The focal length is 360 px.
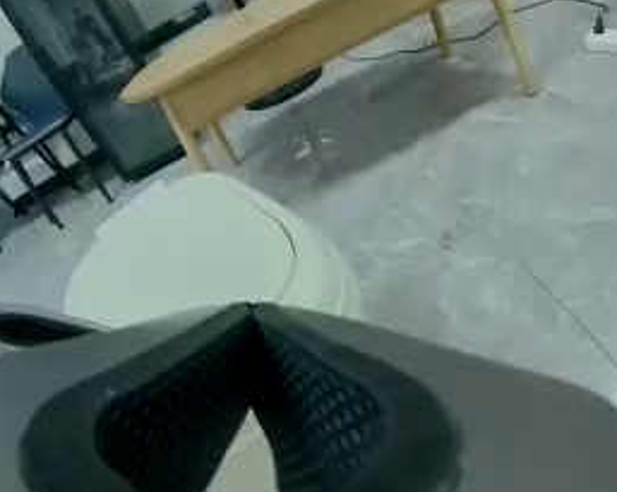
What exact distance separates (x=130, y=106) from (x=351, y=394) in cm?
147.7

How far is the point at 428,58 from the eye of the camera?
1150mm

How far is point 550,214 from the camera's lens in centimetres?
61.3

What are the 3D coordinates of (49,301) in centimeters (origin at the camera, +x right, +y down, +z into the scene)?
(-86.9, 23.9, 110.0)

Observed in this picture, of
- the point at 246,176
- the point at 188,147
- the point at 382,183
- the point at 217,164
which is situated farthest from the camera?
the point at 217,164

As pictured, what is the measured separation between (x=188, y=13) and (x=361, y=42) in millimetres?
1520

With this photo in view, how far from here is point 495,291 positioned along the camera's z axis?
1.915ft

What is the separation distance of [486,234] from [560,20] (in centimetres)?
91.8

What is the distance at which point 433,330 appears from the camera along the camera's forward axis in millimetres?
592

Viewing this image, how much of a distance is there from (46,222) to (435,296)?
6.061 ft

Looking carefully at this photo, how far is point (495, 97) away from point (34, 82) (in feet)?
6.14

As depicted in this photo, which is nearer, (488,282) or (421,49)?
(488,282)

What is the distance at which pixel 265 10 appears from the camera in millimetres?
696

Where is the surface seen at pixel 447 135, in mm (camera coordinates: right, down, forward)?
(354, -259, 861)

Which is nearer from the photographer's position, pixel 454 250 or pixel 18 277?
pixel 454 250

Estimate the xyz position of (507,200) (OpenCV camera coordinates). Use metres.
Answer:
(0.386, -0.071, 0.674)

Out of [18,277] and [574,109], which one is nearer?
[574,109]

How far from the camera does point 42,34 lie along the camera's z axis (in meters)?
0.97

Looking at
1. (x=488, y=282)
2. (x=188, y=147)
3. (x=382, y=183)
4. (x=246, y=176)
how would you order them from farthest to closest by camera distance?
(x=246, y=176) > (x=382, y=183) > (x=188, y=147) > (x=488, y=282)

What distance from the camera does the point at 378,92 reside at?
3.739ft

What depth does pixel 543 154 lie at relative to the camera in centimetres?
69.6

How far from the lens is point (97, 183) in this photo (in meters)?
1.39

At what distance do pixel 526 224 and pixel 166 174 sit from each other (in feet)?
4.18
